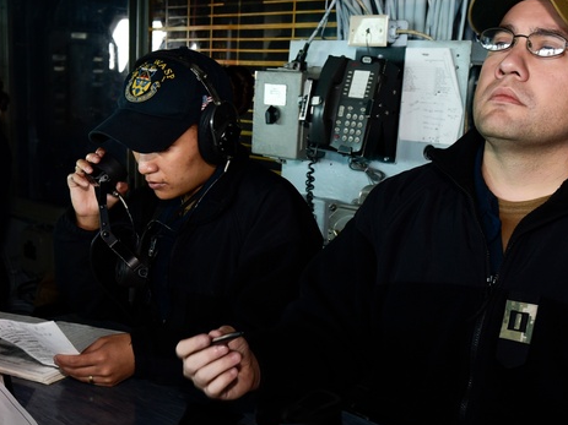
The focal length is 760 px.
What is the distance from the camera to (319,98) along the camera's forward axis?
9.60 feet

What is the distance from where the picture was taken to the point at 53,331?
61.6 inches

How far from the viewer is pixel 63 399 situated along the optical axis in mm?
1458

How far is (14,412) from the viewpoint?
136cm

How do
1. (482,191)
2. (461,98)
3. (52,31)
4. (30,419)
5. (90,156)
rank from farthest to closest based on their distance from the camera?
(52,31) > (461,98) > (90,156) > (482,191) > (30,419)

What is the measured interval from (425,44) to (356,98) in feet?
1.04

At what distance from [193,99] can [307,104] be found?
1131mm

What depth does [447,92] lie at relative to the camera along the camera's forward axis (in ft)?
8.77

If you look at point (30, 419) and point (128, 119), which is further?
point (128, 119)

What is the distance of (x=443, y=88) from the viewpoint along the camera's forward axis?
268 cm

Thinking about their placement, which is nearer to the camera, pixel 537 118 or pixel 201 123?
pixel 537 118

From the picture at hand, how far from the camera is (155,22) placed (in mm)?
4247

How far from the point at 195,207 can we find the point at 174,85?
0.32 meters

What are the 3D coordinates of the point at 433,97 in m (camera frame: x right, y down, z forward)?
(0.53, -0.41, 2.72)

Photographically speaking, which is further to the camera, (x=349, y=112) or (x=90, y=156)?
(x=349, y=112)

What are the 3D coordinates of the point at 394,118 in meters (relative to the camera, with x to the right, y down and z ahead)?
(0.42, -0.36, 2.88)

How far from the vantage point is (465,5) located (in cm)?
277

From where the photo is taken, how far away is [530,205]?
1.64 m

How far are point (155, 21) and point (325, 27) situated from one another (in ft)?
4.05

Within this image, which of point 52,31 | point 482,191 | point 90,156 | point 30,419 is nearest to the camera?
point 30,419

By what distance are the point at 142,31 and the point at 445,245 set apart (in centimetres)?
310

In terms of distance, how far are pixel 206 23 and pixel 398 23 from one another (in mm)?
1433

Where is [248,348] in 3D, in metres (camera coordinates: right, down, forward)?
(-0.07, 0.25, 1.40)
